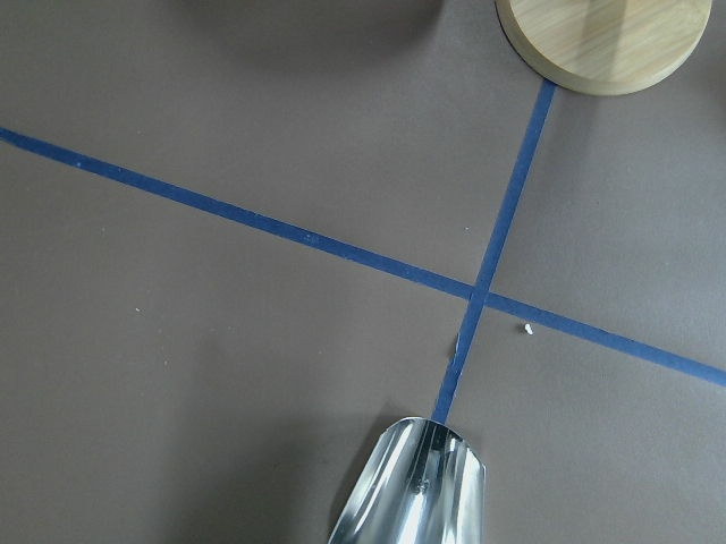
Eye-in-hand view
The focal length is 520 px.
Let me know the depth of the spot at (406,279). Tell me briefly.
Looking through the camera, the spot at (406,279) is about 0.359 meters away.
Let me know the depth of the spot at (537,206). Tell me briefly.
Looking through the camera, the spot at (537,206) is about 0.364 meters away.
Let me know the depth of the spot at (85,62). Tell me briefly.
Looking through the camera, the spot at (85,62) is about 0.364 meters away.
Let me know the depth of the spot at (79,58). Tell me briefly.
Looking through the camera, the spot at (79,58) is about 0.364 meters away.
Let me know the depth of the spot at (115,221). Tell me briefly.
Looking through the camera, the spot at (115,221) is about 0.357 meters away.
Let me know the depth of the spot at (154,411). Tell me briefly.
Looking through the camera, the spot at (154,411) is about 0.350 meters away.
